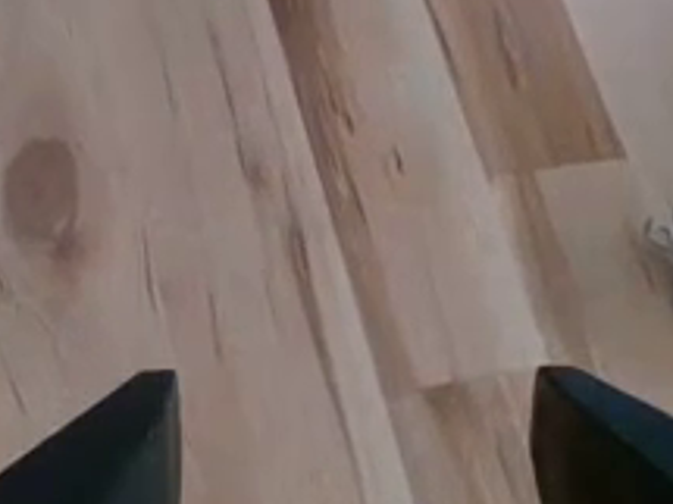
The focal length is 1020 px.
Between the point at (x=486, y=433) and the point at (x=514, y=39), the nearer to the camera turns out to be the point at (x=486, y=433).
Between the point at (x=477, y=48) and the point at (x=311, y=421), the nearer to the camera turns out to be the point at (x=311, y=421).
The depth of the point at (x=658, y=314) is 260 mm.
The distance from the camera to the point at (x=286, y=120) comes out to 249 mm.
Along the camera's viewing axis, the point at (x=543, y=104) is 276 mm out.
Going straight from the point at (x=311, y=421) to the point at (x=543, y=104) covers 112 mm.
